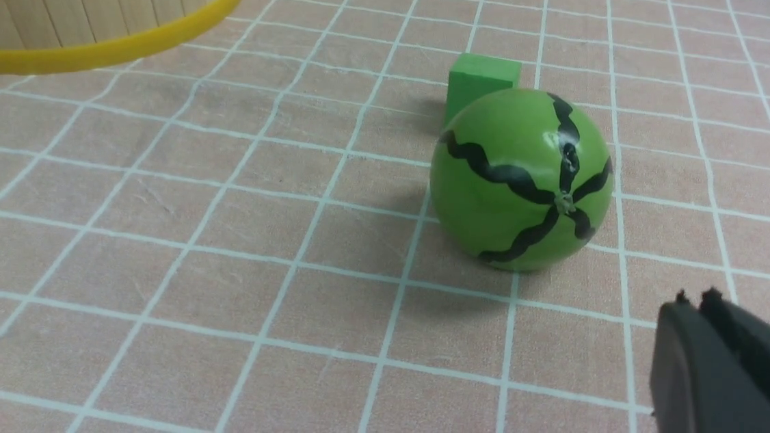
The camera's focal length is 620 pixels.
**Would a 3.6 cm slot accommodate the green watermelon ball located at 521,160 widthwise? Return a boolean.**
false

